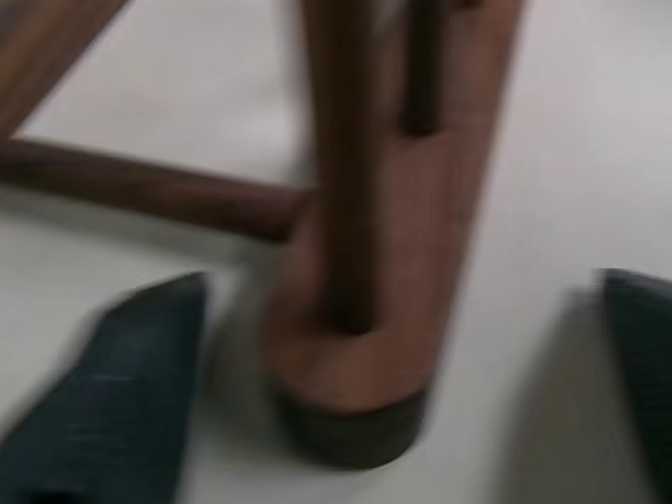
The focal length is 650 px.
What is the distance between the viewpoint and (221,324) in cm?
10.3

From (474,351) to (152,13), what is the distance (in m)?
0.123

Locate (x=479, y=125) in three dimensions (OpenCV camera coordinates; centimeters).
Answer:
(2.5, -2.2, 11.0)

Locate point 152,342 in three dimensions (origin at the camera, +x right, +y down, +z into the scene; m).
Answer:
(-0.023, 0.011, 0.082)

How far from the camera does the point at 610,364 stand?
3.78 inches

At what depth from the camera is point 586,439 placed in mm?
89

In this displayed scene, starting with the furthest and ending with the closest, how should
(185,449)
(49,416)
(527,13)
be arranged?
(527,13) > (185,449) > (49,416)

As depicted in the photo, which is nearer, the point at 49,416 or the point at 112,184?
the point at 49,416

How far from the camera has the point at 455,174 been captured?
0.329 feet

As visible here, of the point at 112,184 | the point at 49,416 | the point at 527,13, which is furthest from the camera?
the point at 527,13

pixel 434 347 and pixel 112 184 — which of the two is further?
pixel 112 184

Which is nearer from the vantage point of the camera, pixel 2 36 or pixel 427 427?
pixel 427 427

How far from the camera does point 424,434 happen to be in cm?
9.0

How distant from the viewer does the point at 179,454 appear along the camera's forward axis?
8.7 centimetres

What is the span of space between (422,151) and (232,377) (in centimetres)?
4.6

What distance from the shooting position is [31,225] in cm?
11.6

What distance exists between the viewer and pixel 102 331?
84 millimetres

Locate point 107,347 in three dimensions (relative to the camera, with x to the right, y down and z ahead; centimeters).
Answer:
(-2.8, 1.2, 8.0)

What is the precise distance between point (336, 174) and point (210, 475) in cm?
4.7

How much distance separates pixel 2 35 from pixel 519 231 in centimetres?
11.5

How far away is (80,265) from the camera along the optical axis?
0.368ft

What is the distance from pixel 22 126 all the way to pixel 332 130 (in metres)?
0.101

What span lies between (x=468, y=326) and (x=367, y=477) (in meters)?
0.028
